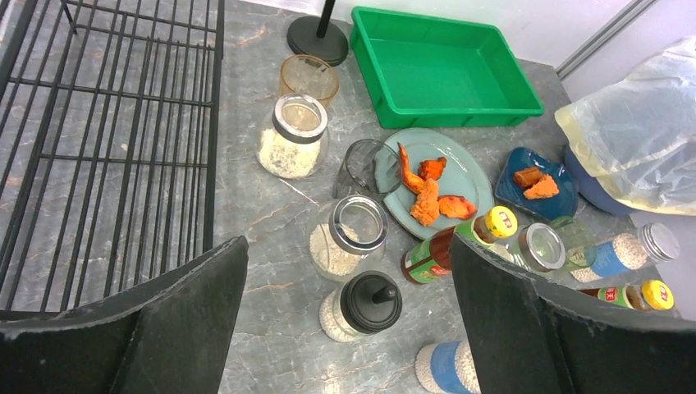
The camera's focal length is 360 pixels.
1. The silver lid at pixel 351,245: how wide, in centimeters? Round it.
7 cm
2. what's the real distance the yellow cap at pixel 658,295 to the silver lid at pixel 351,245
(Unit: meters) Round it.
0.35 m
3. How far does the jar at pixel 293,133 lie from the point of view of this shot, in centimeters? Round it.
42 cm
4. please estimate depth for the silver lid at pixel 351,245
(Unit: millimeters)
387 mm
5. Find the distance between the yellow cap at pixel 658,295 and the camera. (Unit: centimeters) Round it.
40 cm
